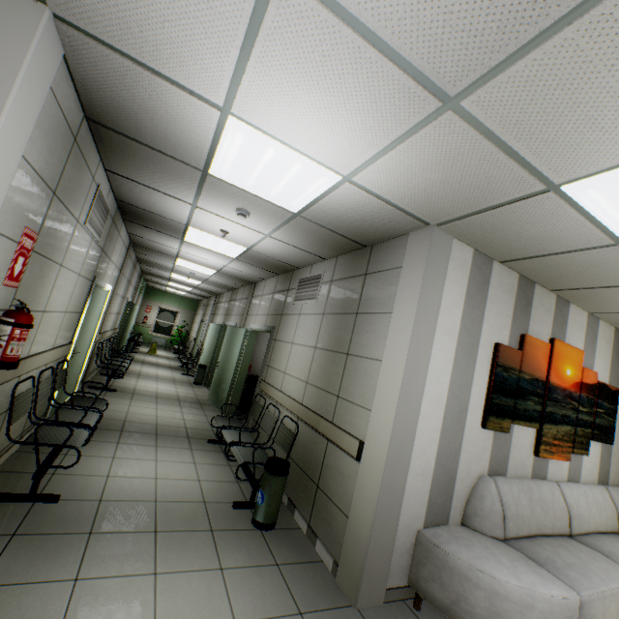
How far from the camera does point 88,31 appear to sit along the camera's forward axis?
1732mm

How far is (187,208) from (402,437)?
3.69 metres

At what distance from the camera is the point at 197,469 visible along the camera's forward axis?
4.14 m

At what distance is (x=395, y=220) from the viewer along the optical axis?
2.98m

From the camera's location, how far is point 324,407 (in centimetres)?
368

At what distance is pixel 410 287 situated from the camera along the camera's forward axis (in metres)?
2.92

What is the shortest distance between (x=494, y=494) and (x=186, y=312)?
18324mm

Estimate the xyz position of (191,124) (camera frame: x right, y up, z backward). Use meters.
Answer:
(-0.89, 1.39, -2.32)

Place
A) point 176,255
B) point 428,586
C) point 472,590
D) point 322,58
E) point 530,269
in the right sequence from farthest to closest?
1. point 176,255
2. point 530,269
3. point 428,586
4. point 472,590
5. point 322,58

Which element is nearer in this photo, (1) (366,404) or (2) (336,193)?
(2) (336,193)

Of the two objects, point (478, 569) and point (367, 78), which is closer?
point (367, 78)

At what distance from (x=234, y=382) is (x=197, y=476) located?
10.9ft

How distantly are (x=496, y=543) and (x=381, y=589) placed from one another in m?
1.11

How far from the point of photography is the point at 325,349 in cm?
404

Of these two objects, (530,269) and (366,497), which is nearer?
(366,497)

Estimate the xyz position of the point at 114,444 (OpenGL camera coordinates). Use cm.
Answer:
(-269, -186, -427)

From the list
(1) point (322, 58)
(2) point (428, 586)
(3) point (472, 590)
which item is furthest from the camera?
(2) point (428, 586)

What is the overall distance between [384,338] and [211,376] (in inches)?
322

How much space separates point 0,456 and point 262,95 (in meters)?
4.18

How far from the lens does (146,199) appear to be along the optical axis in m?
4.10

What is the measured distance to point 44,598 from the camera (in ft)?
6.30

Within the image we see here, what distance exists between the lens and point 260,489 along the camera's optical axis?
129 inches

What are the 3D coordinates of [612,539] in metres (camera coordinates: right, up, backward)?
(3.47, -2.63, -3.54)
